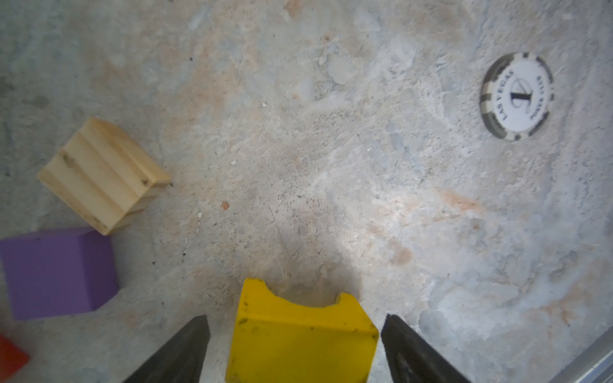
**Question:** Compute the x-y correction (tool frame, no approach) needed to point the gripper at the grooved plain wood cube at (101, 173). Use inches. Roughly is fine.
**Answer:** left 3 inches; up 2 inches

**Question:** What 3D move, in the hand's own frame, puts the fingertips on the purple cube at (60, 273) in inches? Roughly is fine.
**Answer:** left 4 inches; up 1 inch; forward 0 inches

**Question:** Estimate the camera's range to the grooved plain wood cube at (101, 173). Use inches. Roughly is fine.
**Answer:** around 3 inches

